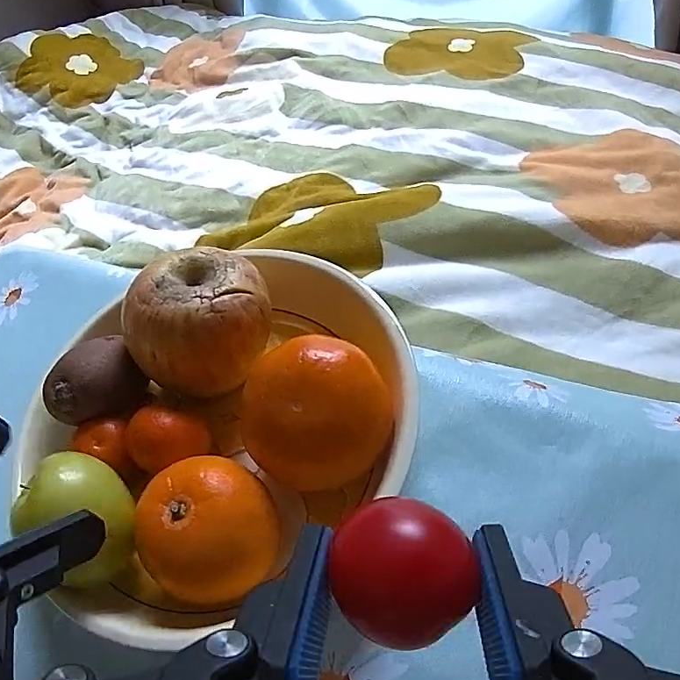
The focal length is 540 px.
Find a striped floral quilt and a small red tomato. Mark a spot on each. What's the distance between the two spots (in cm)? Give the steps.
Striped floral quilt: pixel (608, 212), depth ~ 55.9 cm
Small red tomato: pixel (404, 573), depth ~ 9.9 cm
Difference in the image plane ~ 35.0 cm
Depth difference = 55.9 - 9.9 = 46.0 cm
Distance = sqrt(difference in the image plane**2 + depth difference**2) = sqrt(35.0**2 + 46.0**2) = 57.8 cm
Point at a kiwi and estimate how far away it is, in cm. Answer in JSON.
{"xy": [96, 379], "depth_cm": 21.6}
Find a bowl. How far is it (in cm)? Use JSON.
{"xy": [316, 296], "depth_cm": 26.5}
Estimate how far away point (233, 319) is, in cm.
21.7
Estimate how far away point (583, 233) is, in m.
0.546
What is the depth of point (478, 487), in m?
0.227
